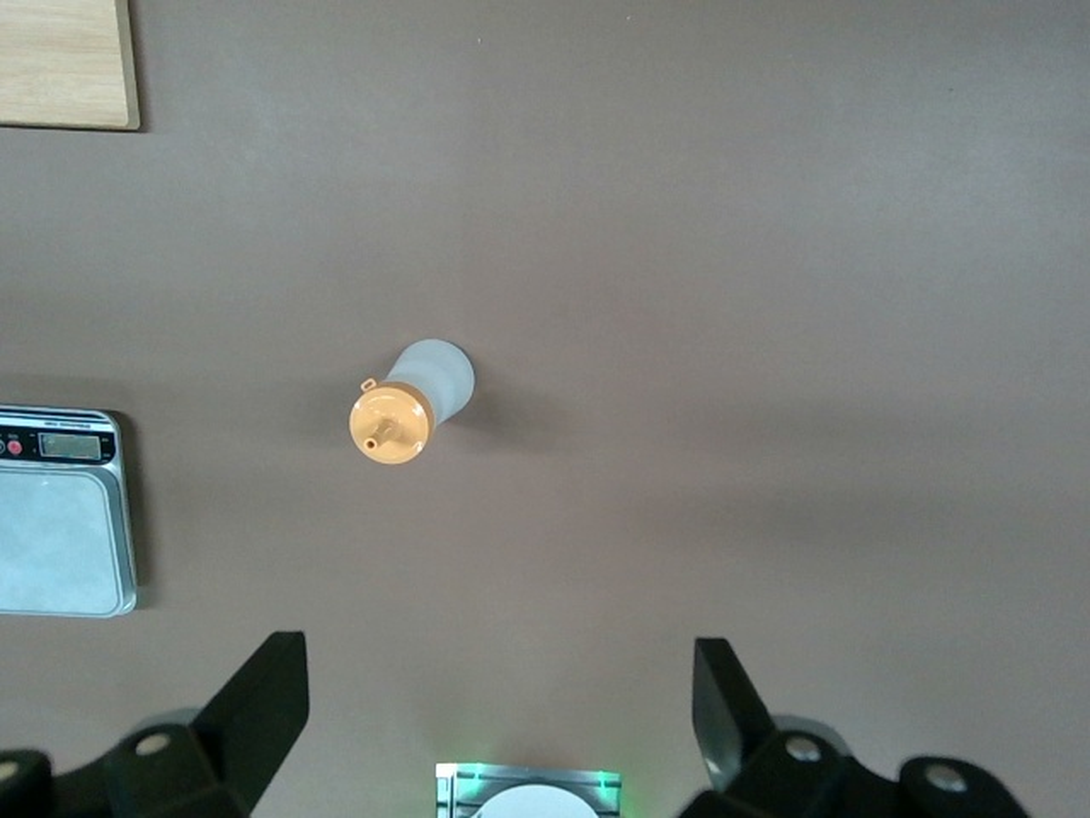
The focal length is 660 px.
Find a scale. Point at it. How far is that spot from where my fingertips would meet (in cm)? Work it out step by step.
Where the fingertips would meet: pixel (506, 651), depth ≈ 16.4 cm
Scale: pixel (65, 541), depth ≈ 59.8 cm
Forward = object depth − fingertip depth = 59.8 − 16.4 = 43.4 cm
Right of the fingertips ≈ -43.3 cm
Down from the fingertips ≈ 5.9 cm
Total distance = √(forward² + right² + down²) = √(43.4² + (-43.3)² + 5.9²) = 61.6 cm
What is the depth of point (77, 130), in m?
0.54
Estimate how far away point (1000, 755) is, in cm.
67.3
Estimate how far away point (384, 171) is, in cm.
54.3
